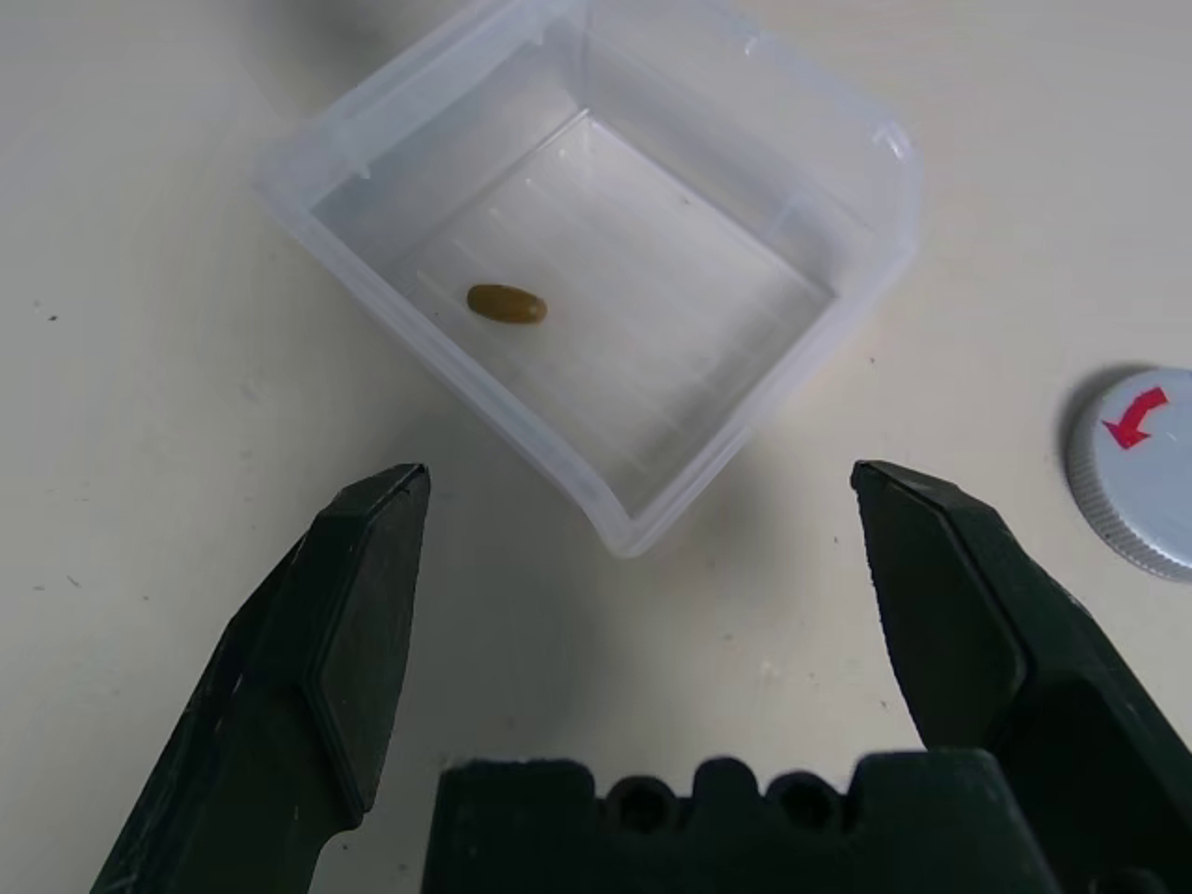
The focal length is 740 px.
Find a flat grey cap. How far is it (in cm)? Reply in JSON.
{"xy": [1135, 464], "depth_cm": 16.4}
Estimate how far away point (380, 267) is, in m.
0.19
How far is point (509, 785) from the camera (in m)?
0.06
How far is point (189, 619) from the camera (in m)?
0.16
